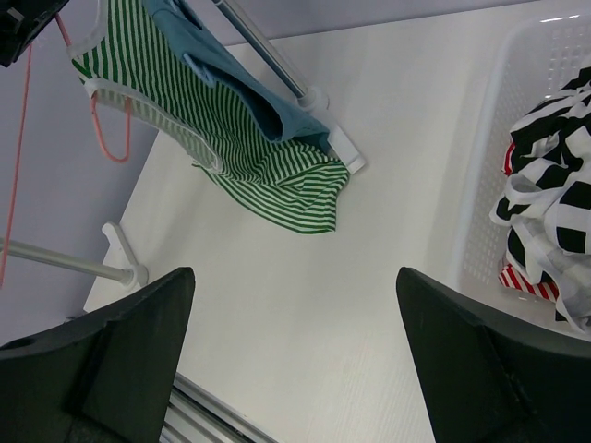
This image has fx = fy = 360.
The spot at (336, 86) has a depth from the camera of six hundred fifty-seven millimetres.
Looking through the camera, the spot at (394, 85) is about five hundred ninety-four millimetres away.
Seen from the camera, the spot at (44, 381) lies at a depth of sixty-one millimetres.
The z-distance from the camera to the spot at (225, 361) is five hundred ninety millimetres.
